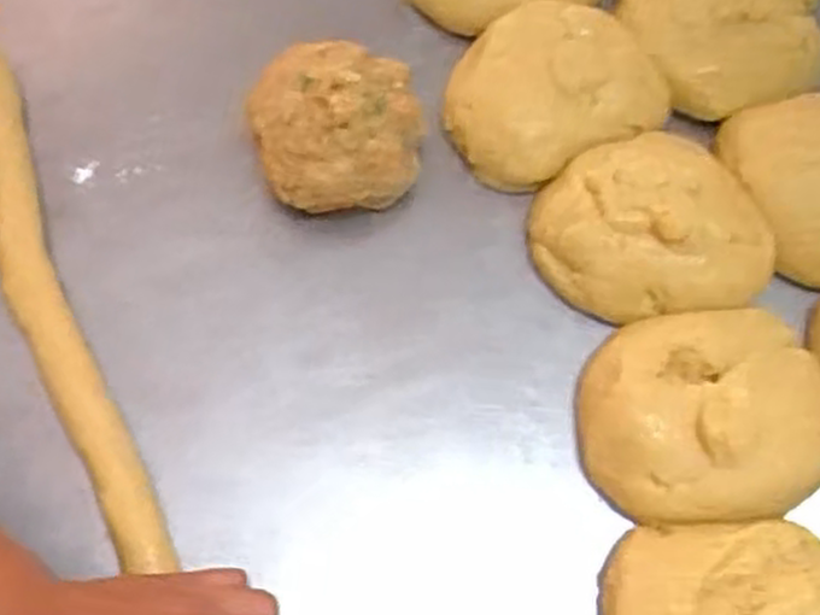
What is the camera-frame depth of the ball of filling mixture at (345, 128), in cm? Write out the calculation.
Edge pixels: (247, 125), (423, 125)
Real size parallel to the image plane ≈ 12.0 cm
Size in pixels = 423 − 247 = 176 px
Focal length ≈ 940 px
Depth = focal length × real size / size in pixels = 940 × 12.0 / 176 = 64.1 cm
